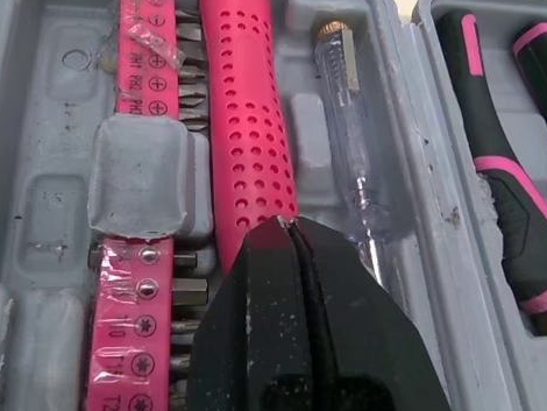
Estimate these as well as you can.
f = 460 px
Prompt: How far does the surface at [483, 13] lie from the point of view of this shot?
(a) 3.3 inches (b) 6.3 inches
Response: (b)

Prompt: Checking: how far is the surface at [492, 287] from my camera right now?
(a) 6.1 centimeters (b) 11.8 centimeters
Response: (b)

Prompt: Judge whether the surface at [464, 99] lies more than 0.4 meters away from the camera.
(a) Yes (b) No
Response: (b)

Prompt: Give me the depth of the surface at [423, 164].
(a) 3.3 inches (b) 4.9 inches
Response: (b)

